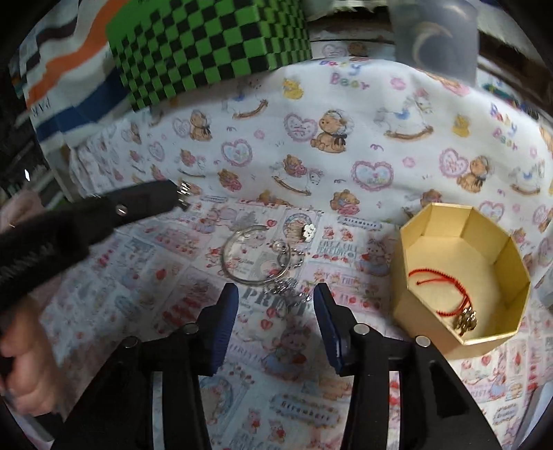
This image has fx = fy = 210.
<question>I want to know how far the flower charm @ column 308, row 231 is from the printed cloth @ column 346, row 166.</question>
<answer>Roughly 6.6 cm</answer>
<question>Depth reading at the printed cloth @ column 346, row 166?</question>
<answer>Roughly 16.6 cm</answer>
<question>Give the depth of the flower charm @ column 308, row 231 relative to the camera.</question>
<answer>Roughly 18.9 cm</answer>
